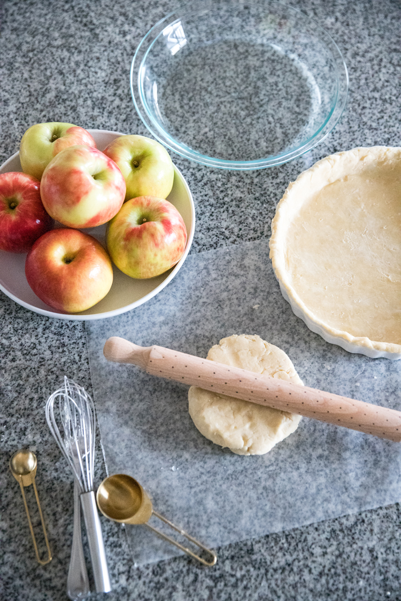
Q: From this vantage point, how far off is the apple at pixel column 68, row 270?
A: 56.7 centimeters.
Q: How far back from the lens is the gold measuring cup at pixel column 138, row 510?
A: 53.2 centimeters.
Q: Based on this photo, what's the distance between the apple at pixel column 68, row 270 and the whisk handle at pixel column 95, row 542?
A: 25.5 centimeters.
